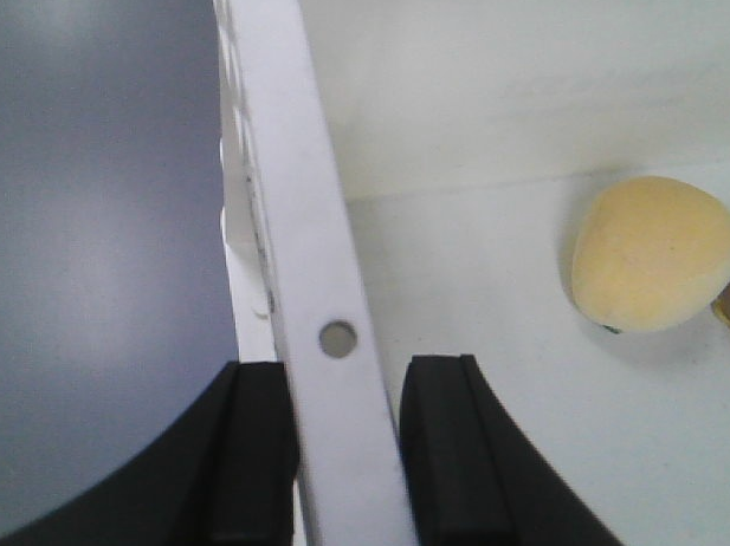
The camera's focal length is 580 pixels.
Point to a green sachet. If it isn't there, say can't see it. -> can't see it
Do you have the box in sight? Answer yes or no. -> Yes
